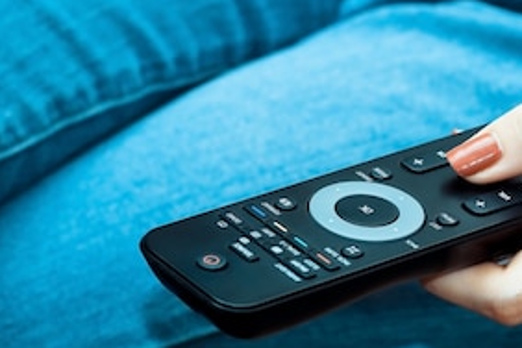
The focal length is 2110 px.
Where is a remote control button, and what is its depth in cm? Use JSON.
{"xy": [365, 202], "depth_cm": 63.9}
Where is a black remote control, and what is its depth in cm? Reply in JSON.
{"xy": [360, 232], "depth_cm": 62.5}
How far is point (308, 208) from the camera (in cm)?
63.7
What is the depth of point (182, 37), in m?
0.769
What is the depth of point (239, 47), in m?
0.793
